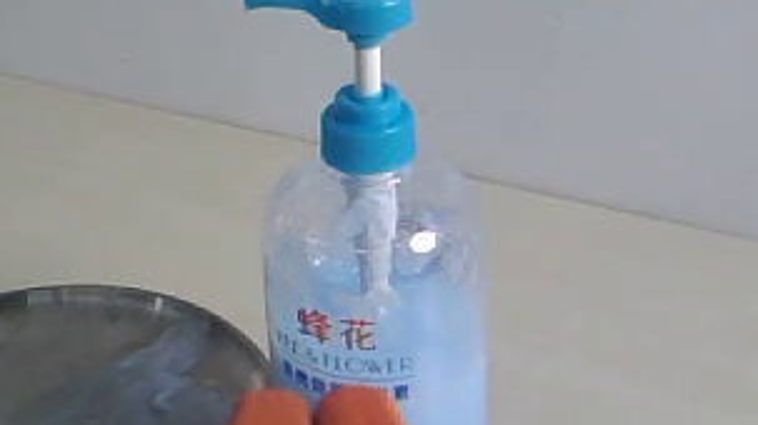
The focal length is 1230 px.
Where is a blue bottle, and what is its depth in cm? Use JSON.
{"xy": [376, 253], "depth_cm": 44.6}
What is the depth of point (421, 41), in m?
0.79
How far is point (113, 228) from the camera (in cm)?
79.0
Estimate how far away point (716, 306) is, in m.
0.68
